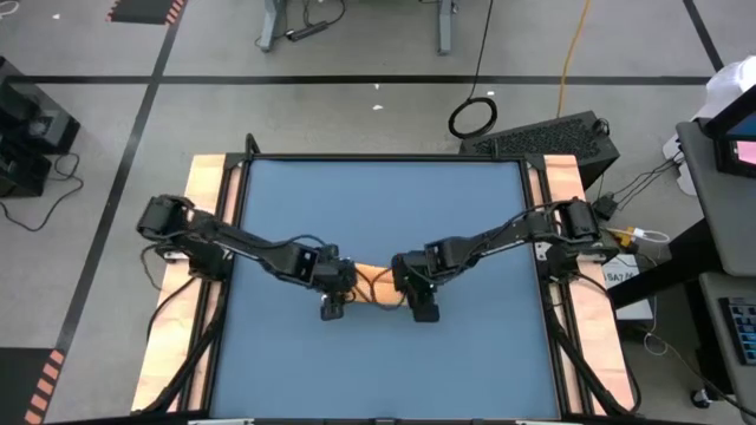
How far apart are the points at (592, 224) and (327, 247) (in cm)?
57.7
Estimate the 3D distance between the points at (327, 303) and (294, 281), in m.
0.153
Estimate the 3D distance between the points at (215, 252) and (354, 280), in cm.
34.6
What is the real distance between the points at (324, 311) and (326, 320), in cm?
2.2
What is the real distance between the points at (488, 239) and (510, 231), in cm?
4.7
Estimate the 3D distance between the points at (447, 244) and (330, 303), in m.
0.307
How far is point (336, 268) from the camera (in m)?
0.763
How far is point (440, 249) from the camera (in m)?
0.799
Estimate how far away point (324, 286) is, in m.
0.786
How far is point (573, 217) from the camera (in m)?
0.679
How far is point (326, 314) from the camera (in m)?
0.871
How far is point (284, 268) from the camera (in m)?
0.741
